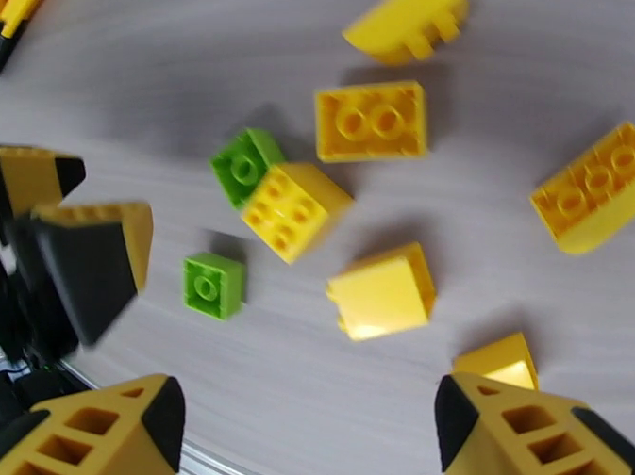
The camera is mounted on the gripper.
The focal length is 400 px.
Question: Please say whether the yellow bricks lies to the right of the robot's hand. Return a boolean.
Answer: True

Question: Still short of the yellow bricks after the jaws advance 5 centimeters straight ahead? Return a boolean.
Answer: True

